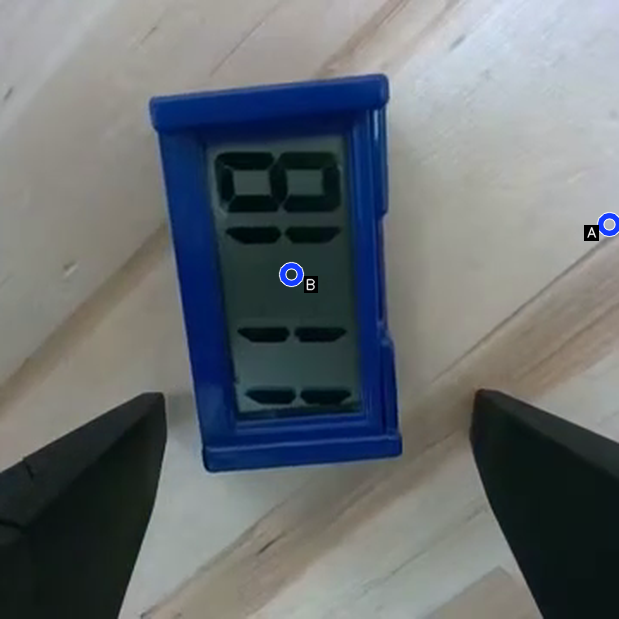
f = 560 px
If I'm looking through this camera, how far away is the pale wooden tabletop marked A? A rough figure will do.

Approximately 10 centimeters

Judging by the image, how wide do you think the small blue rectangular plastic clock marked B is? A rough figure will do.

Approximately 3 centimeters

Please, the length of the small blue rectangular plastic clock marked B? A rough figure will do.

Approximately 6 centimeters

